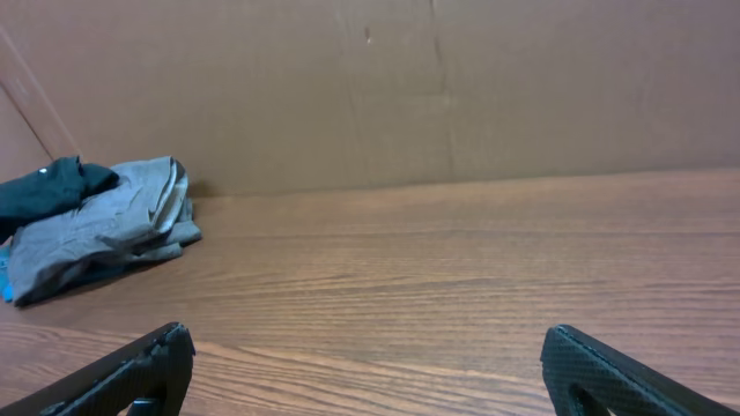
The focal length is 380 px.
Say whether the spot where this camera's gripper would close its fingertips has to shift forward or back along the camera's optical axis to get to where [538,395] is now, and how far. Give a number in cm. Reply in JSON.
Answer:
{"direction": "forward", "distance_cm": 17.3}

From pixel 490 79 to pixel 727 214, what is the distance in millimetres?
322

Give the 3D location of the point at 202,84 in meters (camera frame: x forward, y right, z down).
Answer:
(0.674, -0.296, -0.220)

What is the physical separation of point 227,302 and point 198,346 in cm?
6.8

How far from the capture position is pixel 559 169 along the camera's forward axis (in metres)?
0.58

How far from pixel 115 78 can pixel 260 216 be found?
40.9 cm

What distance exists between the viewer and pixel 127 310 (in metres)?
0.47

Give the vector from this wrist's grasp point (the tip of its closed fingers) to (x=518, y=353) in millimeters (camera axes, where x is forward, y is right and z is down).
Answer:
(209, 124, 85)

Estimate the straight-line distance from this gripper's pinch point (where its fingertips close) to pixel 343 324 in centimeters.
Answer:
29.2

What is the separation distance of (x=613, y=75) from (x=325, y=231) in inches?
17.80

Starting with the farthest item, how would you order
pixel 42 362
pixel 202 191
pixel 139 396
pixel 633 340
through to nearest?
pixel 202 191
pixel 42 362
pixel 633 340
pixel 139 396

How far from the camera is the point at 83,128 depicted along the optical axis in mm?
809

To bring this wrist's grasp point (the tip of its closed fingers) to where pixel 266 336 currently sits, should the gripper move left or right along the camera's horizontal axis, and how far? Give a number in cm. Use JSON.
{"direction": "left", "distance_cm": 10.1}

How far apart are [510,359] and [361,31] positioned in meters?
0.48

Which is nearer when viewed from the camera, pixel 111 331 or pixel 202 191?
pixel 111 331

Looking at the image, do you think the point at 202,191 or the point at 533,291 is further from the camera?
the point at 202,191

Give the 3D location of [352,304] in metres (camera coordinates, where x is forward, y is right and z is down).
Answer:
(0.397, -0.015, 0.104)

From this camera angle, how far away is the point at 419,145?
0.62 m

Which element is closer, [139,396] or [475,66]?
[139,396]

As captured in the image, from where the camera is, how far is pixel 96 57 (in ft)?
2.32

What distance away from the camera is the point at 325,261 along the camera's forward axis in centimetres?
48.3

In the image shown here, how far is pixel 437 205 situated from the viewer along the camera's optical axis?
0.56m

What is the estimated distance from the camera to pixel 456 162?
0.62m

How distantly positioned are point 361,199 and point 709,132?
19.61 inches

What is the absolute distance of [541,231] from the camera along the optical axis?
453 mm

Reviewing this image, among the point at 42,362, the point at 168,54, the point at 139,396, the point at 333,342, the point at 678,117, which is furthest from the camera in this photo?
the point at 168,54

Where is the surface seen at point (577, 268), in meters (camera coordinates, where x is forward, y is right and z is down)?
(0.380, 0.215, 0.064)
